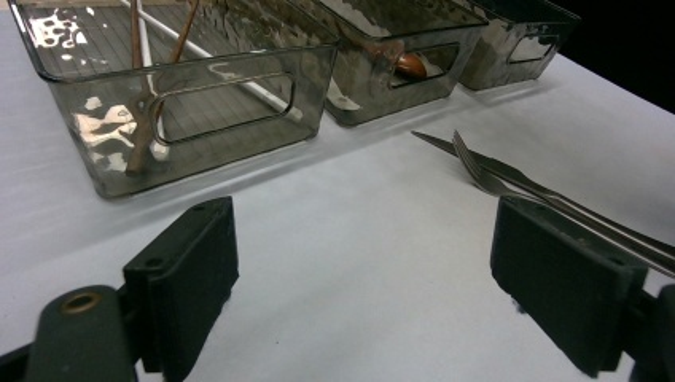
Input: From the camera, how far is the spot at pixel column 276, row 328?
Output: Approx. 16.4 cm
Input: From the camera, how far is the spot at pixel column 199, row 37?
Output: Approx. 32.9 cm
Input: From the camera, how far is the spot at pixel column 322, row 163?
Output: Approx. 25.0 cm
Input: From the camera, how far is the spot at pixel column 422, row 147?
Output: Approx. 28.9 cm
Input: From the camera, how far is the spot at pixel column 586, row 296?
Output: Approx. 6.8 cm
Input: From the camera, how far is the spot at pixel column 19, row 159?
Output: Approx. 19.6 cm
